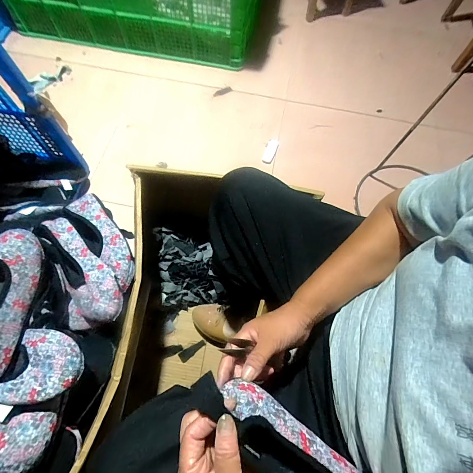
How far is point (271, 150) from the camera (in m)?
1.020
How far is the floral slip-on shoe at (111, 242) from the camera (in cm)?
62.1
